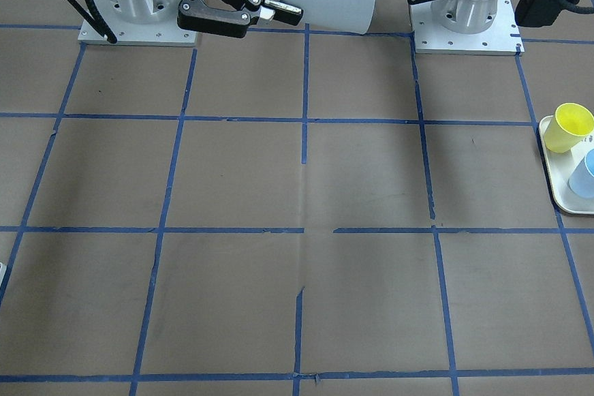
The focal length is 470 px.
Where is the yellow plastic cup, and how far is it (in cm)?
(570, 124), 94.5 cm
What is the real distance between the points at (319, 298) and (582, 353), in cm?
43.6
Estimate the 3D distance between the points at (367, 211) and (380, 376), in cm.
27.7
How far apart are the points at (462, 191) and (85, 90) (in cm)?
79.5
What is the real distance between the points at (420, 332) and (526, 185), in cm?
35.5
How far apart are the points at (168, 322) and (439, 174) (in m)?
0.547
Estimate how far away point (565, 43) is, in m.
1.106
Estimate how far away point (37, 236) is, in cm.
82.5
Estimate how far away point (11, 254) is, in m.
0.803
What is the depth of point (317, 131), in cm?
95.4
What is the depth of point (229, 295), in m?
0.792
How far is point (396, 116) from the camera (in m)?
0.986
